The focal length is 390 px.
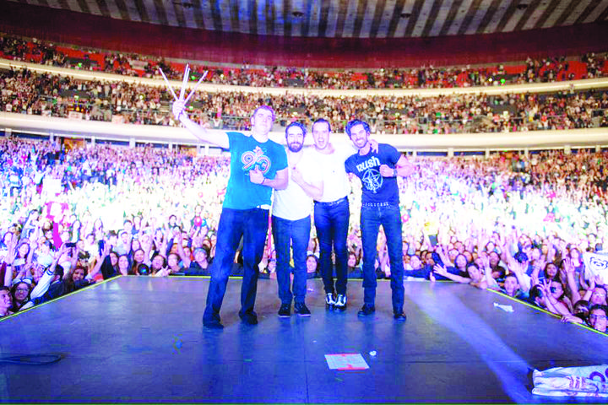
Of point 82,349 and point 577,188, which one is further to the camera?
point 577,188

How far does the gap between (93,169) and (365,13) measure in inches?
630

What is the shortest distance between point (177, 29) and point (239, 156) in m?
23.0

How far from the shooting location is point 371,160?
3.14 m

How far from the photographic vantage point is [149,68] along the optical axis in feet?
69.6

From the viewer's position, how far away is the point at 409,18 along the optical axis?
21172 mm

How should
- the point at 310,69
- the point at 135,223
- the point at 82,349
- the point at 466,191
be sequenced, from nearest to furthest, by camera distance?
the point at 82,349 → the point at 135,223 → the point at 466,191 → the point at 310,69

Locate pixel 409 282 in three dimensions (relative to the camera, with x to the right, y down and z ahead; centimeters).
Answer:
(125, 94, 454)

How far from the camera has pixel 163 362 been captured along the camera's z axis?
2.01 metres

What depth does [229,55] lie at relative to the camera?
23047mm

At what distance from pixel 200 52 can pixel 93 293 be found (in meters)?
22.0

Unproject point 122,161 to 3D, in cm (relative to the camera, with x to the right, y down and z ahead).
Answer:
(-686, -154, 1452)

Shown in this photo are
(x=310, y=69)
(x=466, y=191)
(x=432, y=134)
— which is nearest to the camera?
(x=466, y=191)

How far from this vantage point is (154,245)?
5586 mm

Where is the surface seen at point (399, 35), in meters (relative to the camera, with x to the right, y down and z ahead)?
(5.72, -10.01, 23.00)

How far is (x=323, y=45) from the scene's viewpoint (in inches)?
929

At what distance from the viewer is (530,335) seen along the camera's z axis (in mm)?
2621

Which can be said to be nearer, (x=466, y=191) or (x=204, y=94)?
(x=466, y=191)

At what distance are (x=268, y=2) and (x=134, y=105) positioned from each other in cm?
861

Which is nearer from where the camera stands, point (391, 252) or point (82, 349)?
point (82, 349)

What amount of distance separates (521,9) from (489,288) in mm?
21128

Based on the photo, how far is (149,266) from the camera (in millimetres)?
4969

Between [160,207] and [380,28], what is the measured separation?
18.3 metres
